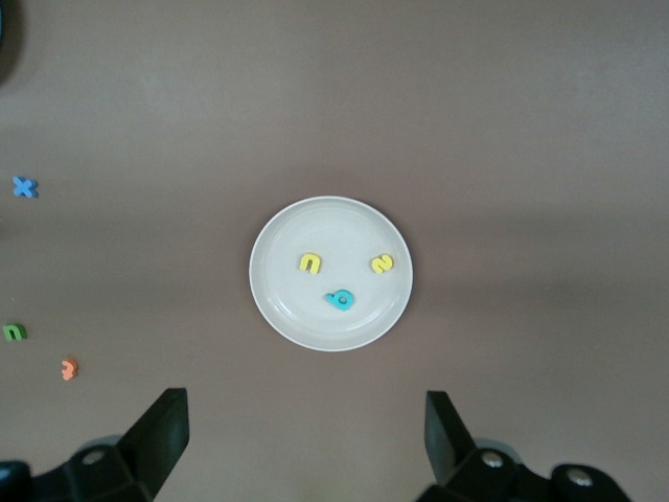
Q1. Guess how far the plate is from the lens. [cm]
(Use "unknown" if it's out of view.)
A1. approximately 52.3 centimeters

